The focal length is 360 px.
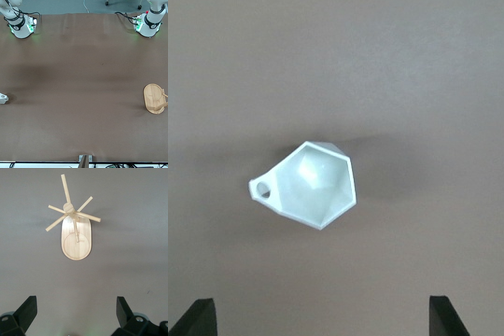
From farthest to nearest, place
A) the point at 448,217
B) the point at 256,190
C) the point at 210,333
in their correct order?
the point at 448,217
the point at 256,190
the point at 210,333

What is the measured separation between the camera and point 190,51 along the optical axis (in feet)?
1.399

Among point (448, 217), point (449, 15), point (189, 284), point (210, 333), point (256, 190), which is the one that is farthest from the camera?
point (189, 284)

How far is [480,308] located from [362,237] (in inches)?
7.25

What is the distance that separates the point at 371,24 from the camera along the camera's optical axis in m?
0.409

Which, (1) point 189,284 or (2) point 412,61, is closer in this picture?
(2) point 412,61

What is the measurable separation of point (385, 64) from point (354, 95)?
1.96 inches

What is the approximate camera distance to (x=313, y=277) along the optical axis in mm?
472

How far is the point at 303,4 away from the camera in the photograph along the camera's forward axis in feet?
1.343

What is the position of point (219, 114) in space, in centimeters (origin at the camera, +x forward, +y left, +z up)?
(43.9, 14.0, 6.5)

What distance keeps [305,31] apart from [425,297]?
0.364m

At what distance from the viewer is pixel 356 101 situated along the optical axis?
427 millimetres

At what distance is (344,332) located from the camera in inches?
19.06

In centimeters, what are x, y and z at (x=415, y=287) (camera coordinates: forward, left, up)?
(46.6, -10.4, -15.6)

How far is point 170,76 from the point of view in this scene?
17.06 inches

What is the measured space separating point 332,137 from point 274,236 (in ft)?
0.484

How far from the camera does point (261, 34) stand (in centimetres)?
41.8

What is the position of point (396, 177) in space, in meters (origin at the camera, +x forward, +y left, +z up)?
(0.441, -0.074, -0.012)

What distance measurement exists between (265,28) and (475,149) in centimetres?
28.4

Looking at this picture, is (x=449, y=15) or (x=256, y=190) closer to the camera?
(x=256, y=190)

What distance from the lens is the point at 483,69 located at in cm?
41.1

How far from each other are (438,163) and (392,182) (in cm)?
6.0

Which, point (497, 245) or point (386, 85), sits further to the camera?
point (497, 245)
